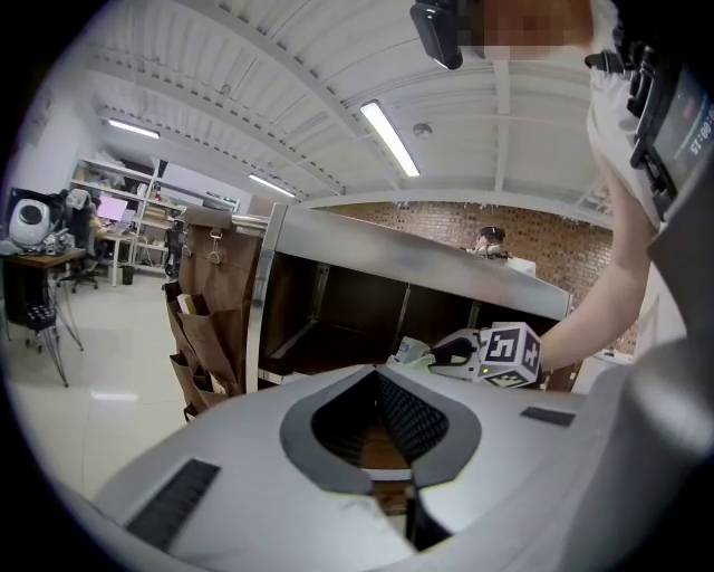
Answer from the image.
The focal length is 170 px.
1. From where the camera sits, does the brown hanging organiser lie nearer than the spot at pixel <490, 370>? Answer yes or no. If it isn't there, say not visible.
No
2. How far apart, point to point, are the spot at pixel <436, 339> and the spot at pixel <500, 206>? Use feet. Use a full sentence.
The estimated distance from the spot at pixel <500, 206> to the spot at pixel <436, 339> is 7.8 ft.
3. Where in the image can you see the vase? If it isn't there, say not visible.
not visible
